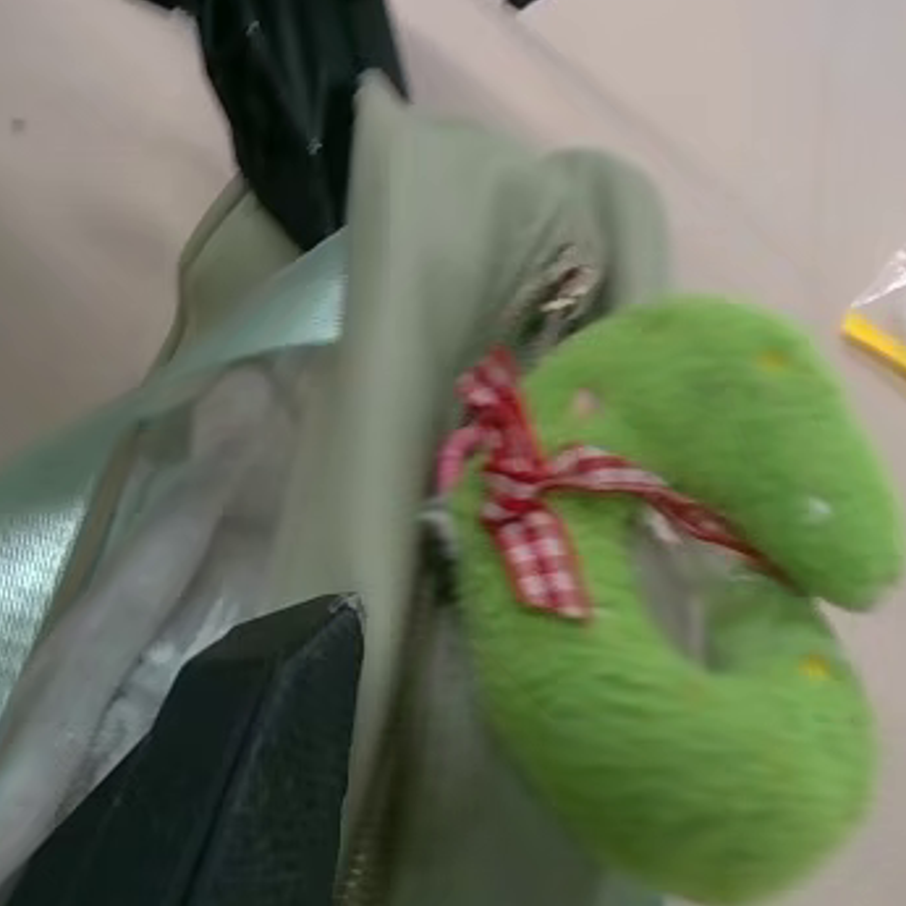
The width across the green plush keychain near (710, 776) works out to 4.6 cm.
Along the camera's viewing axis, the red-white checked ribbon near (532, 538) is 11.1 cm out.
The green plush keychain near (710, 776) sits 9.7 cm from the camera.
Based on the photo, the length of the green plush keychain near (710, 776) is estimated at 6.5 cm.
